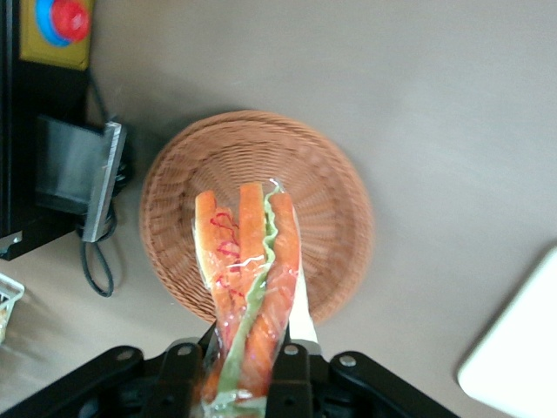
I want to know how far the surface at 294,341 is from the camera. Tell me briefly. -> Its depth is about 12.9 centimetres.
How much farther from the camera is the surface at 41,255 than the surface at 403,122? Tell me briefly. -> The surface at 41,255 sits 12.6 centimetres further back.
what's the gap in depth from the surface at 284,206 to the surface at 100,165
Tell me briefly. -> Around 22.1 centimetres deeper.
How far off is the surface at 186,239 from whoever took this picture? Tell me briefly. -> It's 48.1 centimetres away.
